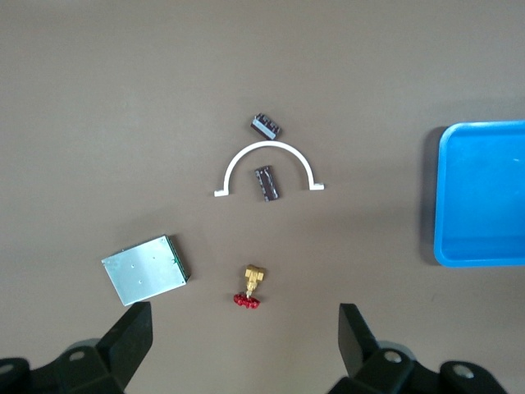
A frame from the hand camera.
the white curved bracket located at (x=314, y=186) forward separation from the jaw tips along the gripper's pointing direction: 41.6 cm
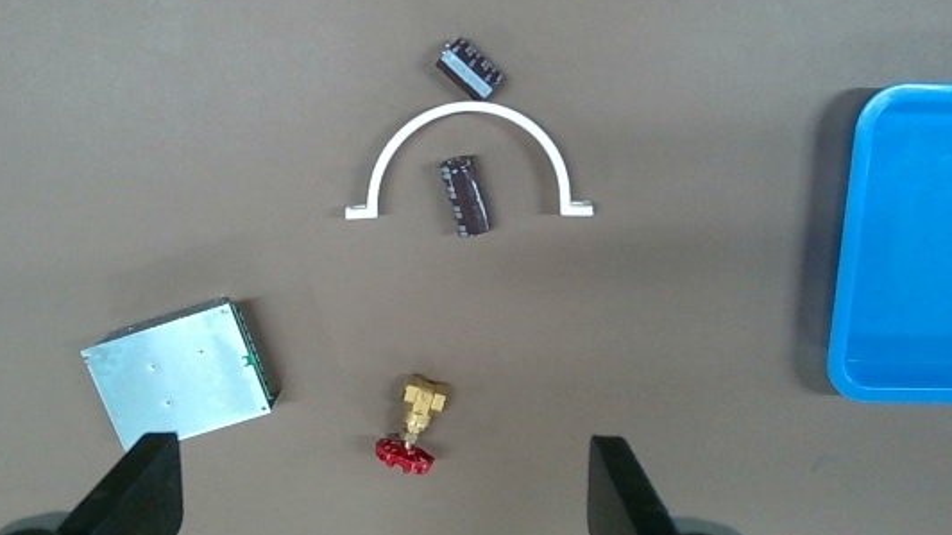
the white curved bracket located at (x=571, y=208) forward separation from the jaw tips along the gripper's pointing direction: 39.8 cm
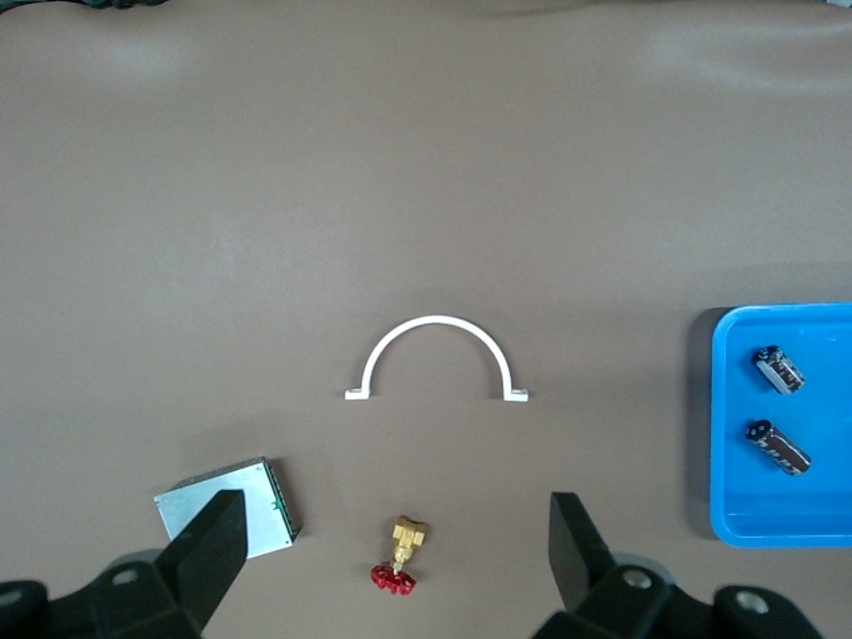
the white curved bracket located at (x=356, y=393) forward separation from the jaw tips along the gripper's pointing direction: 39.4 cm
